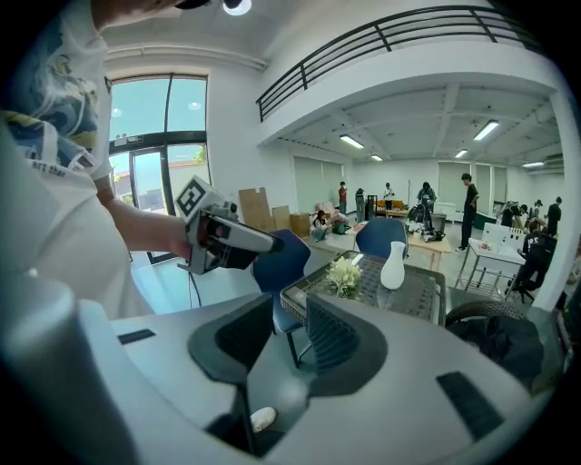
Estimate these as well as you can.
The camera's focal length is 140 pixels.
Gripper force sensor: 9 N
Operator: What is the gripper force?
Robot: 9 N
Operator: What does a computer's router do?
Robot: A router passes data between networks, such as a home network and the internet.
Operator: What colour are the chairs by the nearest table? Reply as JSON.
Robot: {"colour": "blue"}
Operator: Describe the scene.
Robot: This is a wide fisheye view of a bright, white-walled indoor space with tall windows and a railed balcony above. A person on the left holds a gripper-like device near a table and blue chairs. In the background, several people stand or sit around other tables.
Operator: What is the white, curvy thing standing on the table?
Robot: It is a white vase.
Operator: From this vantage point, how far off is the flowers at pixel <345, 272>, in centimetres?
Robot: 56 cm.
